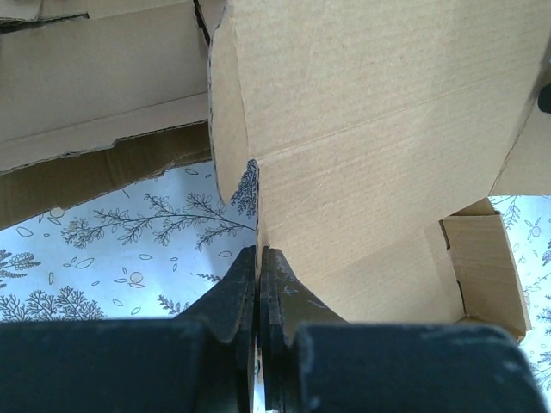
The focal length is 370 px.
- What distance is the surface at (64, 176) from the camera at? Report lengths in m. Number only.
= 0.181
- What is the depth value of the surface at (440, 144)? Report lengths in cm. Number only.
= 17.8
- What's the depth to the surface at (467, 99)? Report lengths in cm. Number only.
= 17.1
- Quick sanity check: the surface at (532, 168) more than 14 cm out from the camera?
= Yes
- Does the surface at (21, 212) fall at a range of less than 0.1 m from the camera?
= No
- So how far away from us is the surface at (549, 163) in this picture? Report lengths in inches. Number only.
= 8.5
